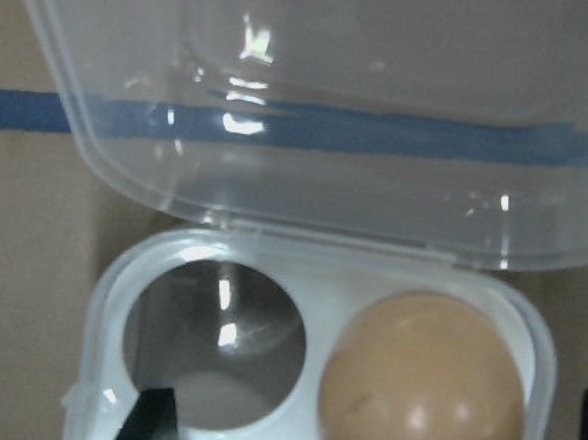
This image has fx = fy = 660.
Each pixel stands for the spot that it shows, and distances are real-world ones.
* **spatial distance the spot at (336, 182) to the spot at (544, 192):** 6 centimeters.
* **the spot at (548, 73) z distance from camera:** 17 centimeters.
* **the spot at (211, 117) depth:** 17 centimeters.
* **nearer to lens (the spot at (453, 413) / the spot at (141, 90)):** The spot at (453, 413).
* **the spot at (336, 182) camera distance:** 17 centimeters.
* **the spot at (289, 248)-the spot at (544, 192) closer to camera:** The spot at (289, 248).
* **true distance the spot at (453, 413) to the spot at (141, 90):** 11 centimeters.
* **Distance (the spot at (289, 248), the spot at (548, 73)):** 8 centimeters.
